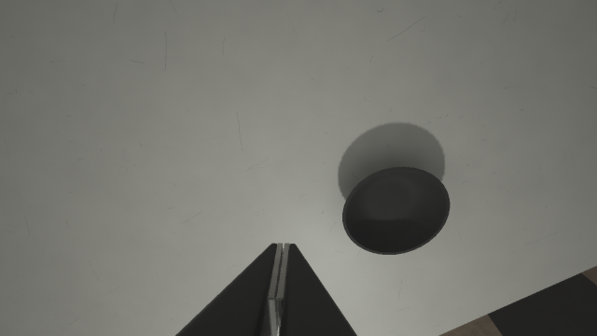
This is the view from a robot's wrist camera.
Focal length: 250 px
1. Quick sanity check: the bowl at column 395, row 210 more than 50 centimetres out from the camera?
nope
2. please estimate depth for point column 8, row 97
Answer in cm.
22.2
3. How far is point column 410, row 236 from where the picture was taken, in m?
0.252
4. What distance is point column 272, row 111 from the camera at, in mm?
221
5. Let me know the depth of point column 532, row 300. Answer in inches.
42.8
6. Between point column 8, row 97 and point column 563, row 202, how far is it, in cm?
53.0
